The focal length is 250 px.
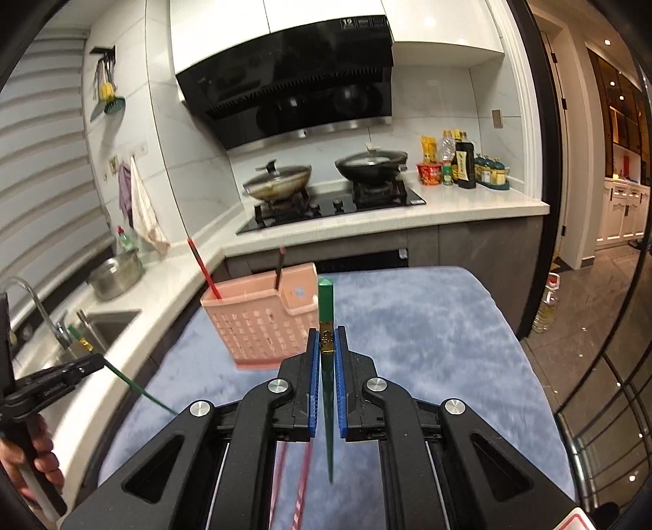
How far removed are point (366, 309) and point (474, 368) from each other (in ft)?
0.789

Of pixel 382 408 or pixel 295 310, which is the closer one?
pixel 382 408

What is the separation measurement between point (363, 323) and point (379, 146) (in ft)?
3.565

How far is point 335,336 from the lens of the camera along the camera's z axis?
11.8 cm

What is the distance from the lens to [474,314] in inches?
15.75

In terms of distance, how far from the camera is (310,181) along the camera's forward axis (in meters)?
1.322

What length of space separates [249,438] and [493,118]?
1.466m

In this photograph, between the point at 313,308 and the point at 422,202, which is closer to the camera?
the point at 313,308

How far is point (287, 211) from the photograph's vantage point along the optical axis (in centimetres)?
107.4

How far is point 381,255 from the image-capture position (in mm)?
886

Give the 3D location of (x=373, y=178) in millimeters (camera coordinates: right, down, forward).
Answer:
(187, -389, 969)

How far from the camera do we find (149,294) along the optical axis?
2.203 feet

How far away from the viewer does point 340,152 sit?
123.3 cm

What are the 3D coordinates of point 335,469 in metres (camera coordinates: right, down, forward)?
(0.010, 0.232, 0.236)

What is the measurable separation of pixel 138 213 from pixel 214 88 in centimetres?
61.0

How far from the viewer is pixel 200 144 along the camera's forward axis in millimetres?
976

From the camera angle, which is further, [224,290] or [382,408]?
[224,290]
